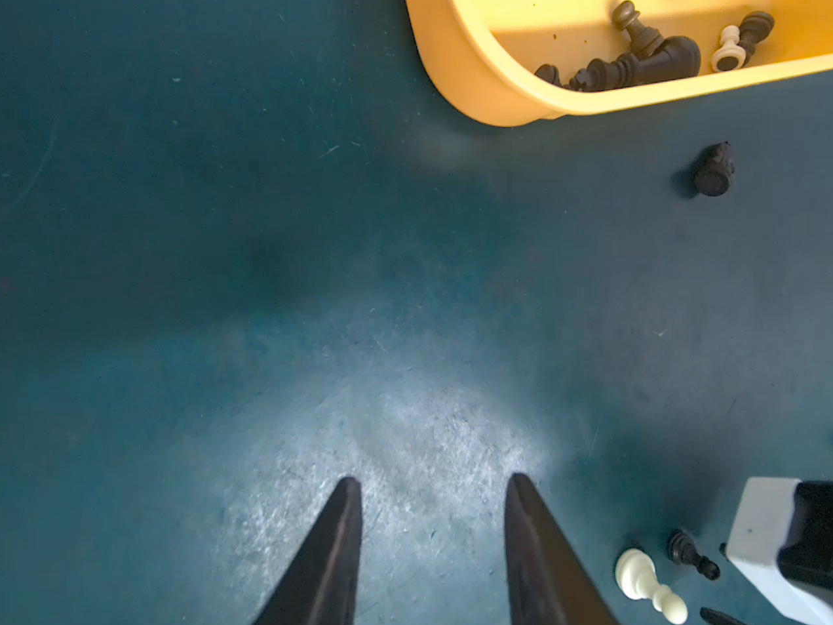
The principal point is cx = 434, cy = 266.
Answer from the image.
Prompt: Give the 3D coordinates of the white pawn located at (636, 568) relative to the camera origin, in centimeters, with the axis convention x right, y down, z forward.
Response: [10.3, 14.5, 22.2]

